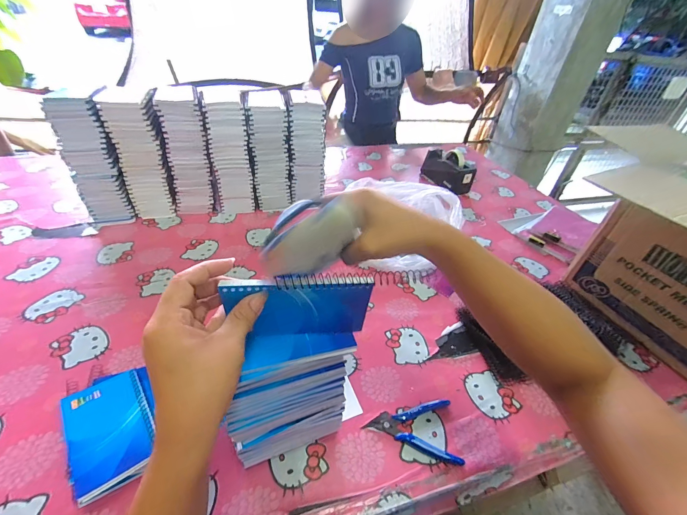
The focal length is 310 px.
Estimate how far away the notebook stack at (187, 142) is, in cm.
79.9
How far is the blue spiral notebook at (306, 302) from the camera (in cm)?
28.7
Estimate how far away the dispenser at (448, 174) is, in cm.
110.1
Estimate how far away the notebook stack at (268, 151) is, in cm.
84.3
